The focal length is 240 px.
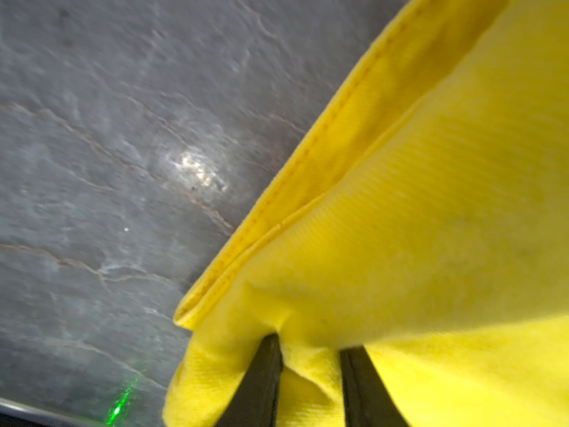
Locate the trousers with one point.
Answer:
[478,193]

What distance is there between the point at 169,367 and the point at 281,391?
0.070 m

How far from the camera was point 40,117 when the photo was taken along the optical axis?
76mm

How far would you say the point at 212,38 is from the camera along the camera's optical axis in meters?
0.066

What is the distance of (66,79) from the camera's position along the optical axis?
7.1 cm

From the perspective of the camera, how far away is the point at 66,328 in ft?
0.373

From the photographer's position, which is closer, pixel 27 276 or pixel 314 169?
pixel 314 169

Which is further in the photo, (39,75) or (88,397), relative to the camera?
(88,397)

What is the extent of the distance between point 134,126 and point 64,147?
23 millimetres

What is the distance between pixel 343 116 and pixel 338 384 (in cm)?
8.6

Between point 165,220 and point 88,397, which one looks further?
point 88,397

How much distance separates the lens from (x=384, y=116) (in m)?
0.072

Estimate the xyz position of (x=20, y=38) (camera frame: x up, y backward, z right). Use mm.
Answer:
(42, -67, -68)

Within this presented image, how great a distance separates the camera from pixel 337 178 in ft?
0.262

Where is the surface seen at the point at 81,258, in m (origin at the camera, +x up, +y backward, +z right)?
(-0.016, -0.098, -0.077)

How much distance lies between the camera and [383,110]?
2.81 inches

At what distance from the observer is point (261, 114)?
2.92 inches
